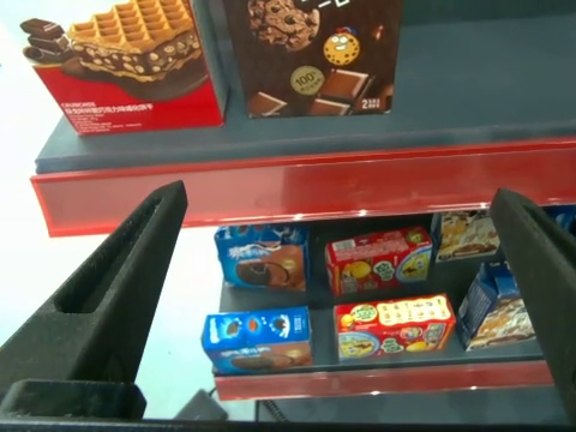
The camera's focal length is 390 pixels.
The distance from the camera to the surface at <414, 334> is 47.3 centimeters.
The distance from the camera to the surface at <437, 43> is 27.8 centimeters.
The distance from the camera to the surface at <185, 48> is 20.5 centimeters.
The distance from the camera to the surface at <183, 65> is 21.2 centimeters.
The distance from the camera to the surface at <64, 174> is 23.0 centimeters.
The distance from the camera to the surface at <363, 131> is 22.4 centimeters.
